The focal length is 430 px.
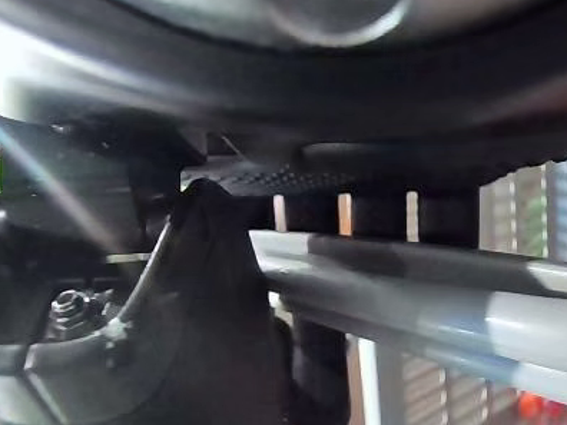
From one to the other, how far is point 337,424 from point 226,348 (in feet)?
0.190

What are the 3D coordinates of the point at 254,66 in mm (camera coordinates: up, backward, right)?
(16, -50, -3)

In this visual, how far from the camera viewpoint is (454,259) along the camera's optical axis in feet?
0.267

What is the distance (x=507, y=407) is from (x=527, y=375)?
0.238m

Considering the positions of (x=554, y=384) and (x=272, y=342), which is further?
(x=272, y=342)

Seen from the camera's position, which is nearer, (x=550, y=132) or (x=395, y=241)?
(x=550, y=132)

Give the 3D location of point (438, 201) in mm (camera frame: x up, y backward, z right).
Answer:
(3, -108, 39)

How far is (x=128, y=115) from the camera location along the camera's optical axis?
0.180ft

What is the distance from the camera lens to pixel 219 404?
65mm

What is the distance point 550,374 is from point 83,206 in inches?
2.86

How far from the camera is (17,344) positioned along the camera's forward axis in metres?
0.054

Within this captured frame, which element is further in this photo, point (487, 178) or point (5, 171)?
point (487, 178)

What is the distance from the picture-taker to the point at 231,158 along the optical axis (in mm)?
72

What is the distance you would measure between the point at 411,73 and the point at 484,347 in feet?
0.146

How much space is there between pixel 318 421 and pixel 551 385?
0.202ft

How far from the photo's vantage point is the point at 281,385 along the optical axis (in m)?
0.089

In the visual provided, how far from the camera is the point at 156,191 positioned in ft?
0.216

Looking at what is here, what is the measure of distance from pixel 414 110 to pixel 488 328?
3.7 centimetres

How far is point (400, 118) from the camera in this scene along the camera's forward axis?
5.4 cm

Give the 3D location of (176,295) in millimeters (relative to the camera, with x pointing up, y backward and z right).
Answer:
(-11, -58, -14)

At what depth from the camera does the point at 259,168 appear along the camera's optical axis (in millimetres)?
78
